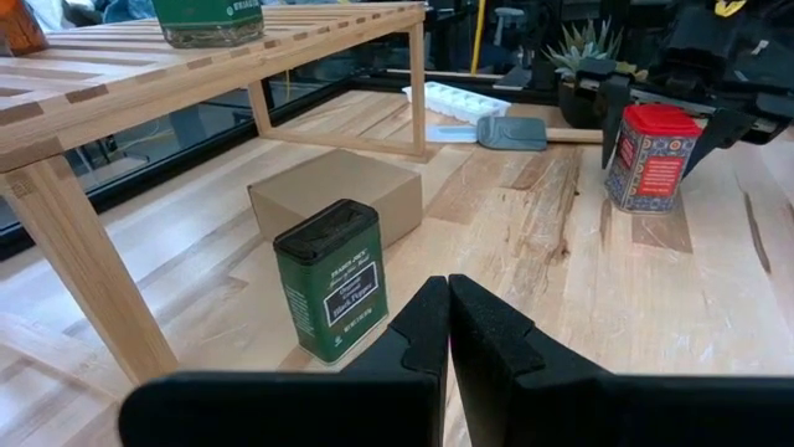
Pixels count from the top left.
### Set the gripper width for the dark green tin at (330, 279): how wide is it? Use a full sentence.
The real width of the dark green tin at (330, 279) is roughly 0.065 m.

### What's your best estimate of how long the dark green tin at (330, 279) is? Use a full sentence.
The estimated length of the dark green tin at (330, 279) is 0.094 m.

